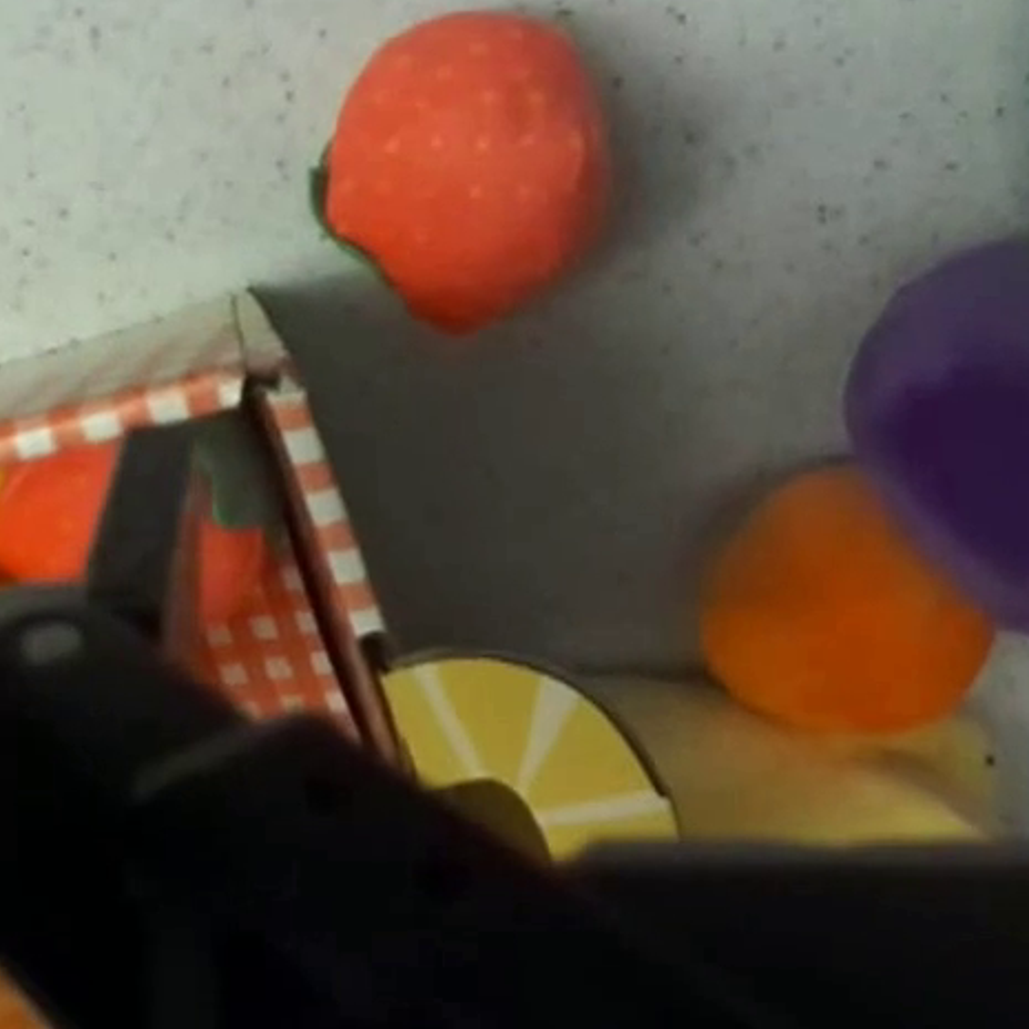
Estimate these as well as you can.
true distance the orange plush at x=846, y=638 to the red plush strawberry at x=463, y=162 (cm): 12
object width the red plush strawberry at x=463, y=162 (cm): 5
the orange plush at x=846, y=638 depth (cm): 31
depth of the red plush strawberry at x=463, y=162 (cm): 28
